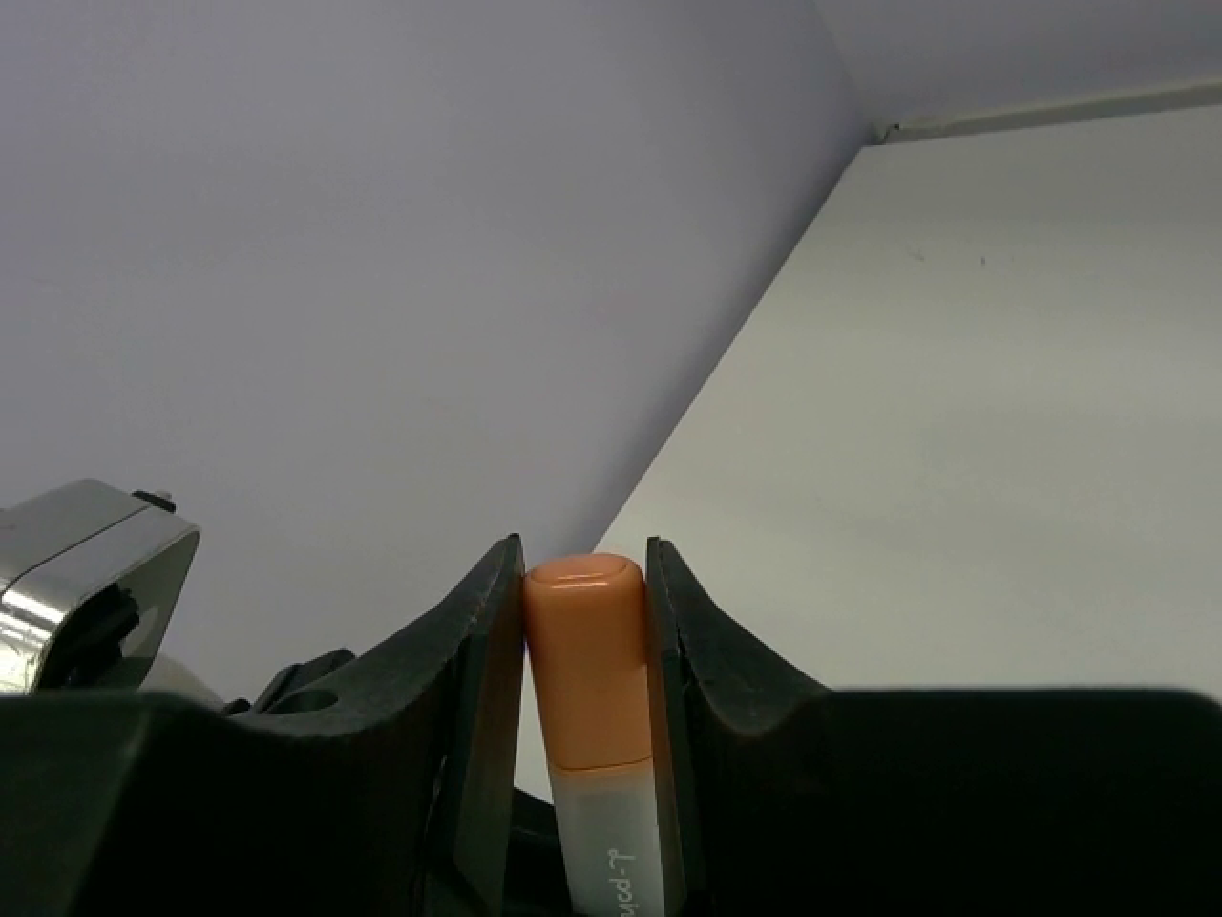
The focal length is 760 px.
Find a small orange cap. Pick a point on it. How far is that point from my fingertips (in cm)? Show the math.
Where the fingertips would meet: at (588, 561), depth ≈ 14.9 cm
Small orange cap: at (587, 597), depth ≈ 13.9 cm
Ahead = object depth − fingertip depth = 13.9 − 14.9 = -1.0 cm
Right of the fingertips ≈ 0.0 cm
Down from the fingertips ≈ 0.5 cm
Total distance = √(ahead² + right² + down²) = √((-1.0)² + 0.0² + 0.5²) = 1.1 cm
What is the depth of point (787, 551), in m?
0.487
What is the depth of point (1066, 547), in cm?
38.1
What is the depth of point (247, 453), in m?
0.465
